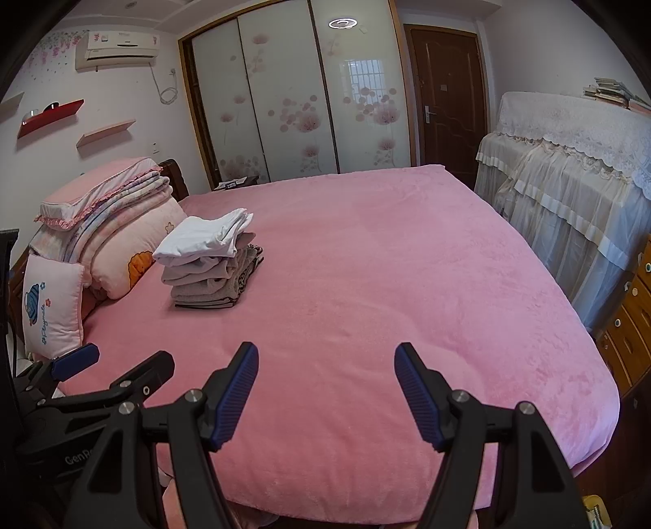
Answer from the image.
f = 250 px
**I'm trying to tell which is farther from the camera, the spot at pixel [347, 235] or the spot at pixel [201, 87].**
spot at pixel [201, 87]

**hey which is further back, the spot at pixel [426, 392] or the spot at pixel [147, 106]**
spot at pixel [147, 106]

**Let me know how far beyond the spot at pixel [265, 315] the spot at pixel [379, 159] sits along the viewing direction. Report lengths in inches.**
59.3

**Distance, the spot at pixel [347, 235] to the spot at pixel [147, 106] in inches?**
83.5

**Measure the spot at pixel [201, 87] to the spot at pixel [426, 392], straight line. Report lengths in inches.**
116.3

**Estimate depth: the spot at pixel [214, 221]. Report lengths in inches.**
27.5

